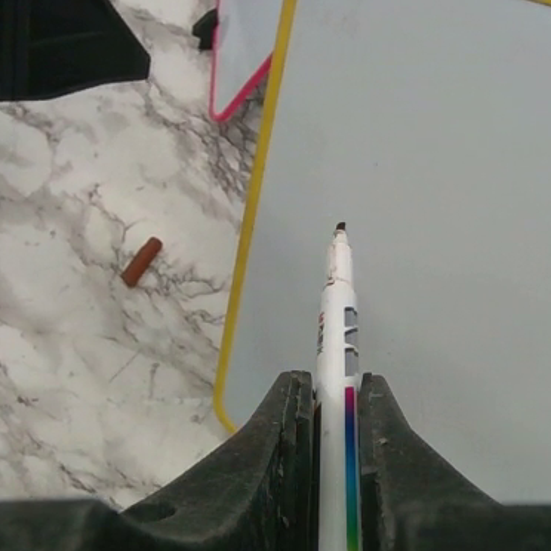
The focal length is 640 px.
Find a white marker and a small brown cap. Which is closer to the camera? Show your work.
White marker: pixel (336, 311), depth ≈ 16.0 cm
Small brown cap: pixel (141, 262), depth ≈ 47.7 cm
Compare the depths: 16.0 < 47.7
Closer: white marker
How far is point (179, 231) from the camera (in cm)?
49.9
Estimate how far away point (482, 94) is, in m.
0.280
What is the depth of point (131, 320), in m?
0.461
